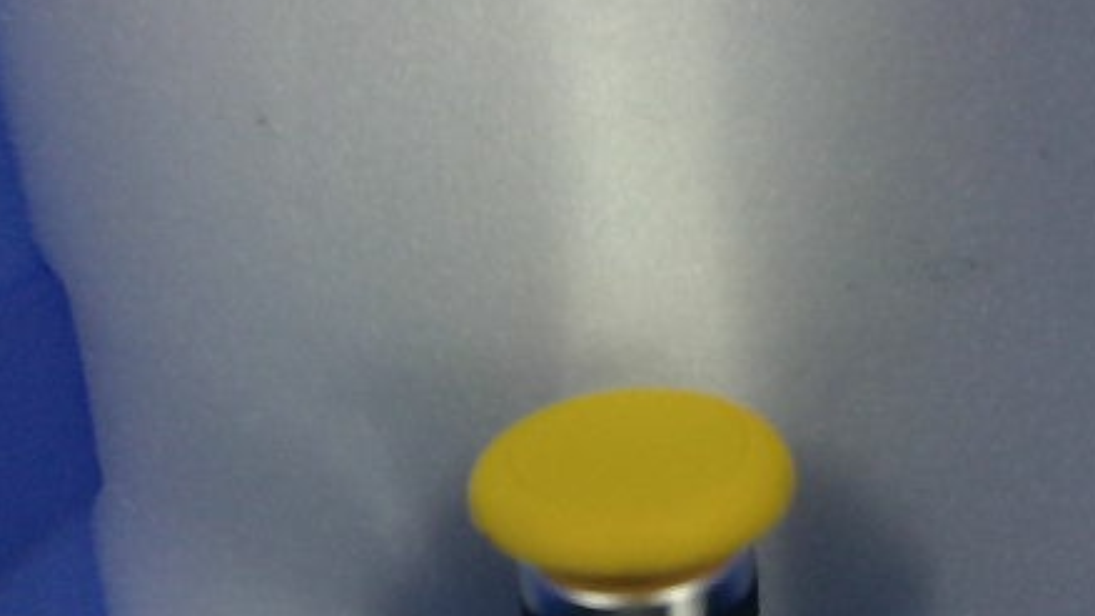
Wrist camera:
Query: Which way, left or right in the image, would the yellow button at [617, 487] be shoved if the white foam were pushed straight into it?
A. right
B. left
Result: B. left
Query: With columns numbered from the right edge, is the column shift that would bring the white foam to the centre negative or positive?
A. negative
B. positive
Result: B. positive
